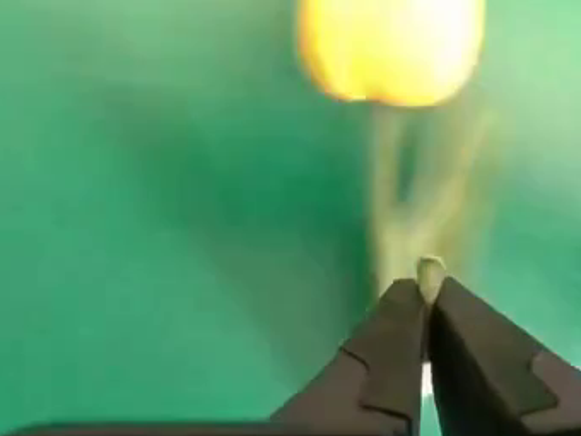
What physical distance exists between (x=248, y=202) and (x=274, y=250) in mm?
15

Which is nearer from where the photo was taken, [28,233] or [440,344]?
[440,344]

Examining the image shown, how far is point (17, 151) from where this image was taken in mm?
153

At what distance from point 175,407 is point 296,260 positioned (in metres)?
0.06

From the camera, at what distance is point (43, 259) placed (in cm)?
16.0

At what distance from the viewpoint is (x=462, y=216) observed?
0.15 m

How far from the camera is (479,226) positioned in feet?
0.49

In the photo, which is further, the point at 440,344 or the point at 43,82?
the point at 43,82

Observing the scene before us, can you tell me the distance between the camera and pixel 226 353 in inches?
6.50

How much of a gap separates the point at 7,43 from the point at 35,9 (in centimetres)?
1.1

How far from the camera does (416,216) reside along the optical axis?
0.15 metres

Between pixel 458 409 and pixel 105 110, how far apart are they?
11.6cm

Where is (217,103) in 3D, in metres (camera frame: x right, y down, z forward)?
(-0.018, -0.030, 0.147)

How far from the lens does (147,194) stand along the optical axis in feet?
0.51

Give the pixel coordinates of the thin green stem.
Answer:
(426, 272)

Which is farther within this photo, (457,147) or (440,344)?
(457,147)

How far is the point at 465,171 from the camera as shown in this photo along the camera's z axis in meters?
0.15

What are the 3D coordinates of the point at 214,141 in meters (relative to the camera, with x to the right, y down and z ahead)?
(-0.019, -0.020, 0.150)

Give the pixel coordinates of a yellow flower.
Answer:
[392, 4]
